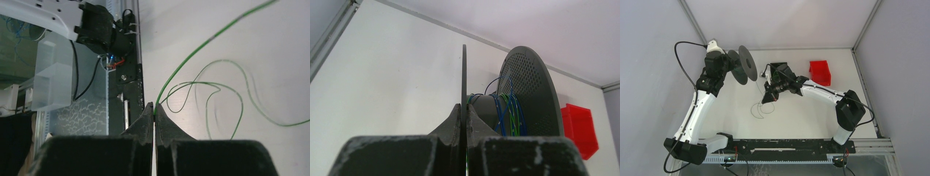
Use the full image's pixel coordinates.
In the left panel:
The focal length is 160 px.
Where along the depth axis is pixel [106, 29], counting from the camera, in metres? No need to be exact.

0.33 metres.

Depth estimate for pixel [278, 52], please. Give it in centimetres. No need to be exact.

25 centimetres.

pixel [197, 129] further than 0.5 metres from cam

No.

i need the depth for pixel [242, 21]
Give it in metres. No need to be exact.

0.29 metres.

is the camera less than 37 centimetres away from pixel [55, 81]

No.

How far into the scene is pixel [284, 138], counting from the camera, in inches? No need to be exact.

9 inches.

